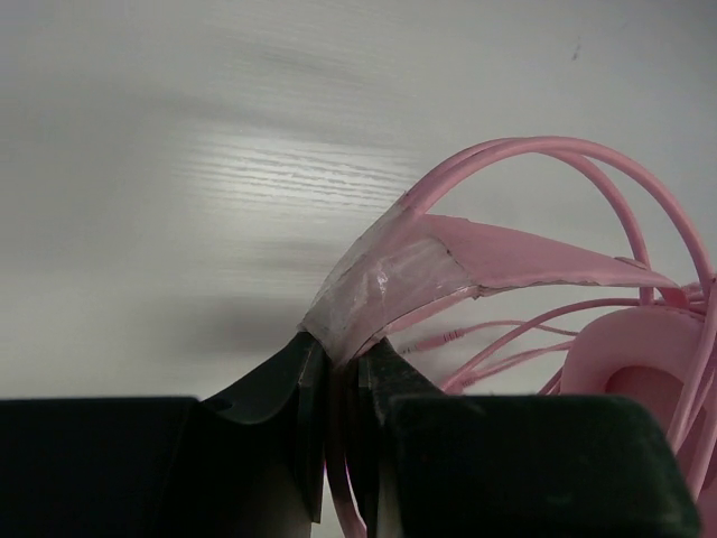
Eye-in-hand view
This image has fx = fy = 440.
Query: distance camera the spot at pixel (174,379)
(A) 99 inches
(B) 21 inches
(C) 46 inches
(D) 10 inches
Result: D
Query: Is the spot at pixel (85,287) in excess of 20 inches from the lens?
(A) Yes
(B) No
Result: B
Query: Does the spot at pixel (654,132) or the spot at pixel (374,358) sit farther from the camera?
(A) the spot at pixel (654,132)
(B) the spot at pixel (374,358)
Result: A
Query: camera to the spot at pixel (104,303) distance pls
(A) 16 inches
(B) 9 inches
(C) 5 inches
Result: B
